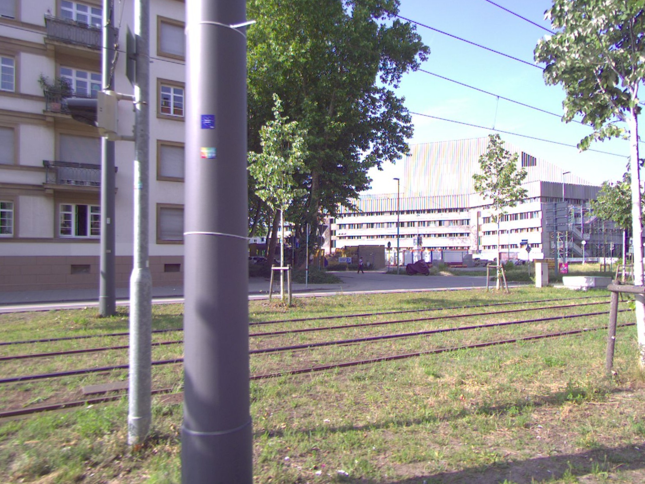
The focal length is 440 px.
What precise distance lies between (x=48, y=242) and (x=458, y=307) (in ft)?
60.5

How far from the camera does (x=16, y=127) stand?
19.7 metres

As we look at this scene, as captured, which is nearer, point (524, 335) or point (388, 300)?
point (524, 335)

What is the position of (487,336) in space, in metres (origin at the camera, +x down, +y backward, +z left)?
(1.72, -8.25, -3.13)

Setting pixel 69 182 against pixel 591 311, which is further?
pixel 69 182

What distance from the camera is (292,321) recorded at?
10381 millimetres

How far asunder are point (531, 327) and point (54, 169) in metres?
20.9

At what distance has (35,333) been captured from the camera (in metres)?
9.25

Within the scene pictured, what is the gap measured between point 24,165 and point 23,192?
3.86 feet

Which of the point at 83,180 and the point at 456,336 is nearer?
the point at 456,336

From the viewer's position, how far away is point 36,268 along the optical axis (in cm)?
1999

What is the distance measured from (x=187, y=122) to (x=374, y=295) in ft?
44.3

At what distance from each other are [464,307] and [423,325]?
11.8 feet

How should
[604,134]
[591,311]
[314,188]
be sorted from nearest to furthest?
[604,134], [591,311], [314,188]

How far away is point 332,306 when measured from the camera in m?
13.1

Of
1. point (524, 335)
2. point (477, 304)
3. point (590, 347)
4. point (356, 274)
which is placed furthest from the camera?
point (356, 274)

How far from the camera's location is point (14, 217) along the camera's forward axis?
19.6 m

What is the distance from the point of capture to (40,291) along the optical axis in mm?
19158

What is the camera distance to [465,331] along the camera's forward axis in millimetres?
8669

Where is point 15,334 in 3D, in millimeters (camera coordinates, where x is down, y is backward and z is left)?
(1868, -9116, 6436)

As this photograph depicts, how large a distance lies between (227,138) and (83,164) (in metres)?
21.1

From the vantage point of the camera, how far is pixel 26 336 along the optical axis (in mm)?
8763

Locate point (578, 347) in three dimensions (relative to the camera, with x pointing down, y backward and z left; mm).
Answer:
(1660, -7127, -4194)
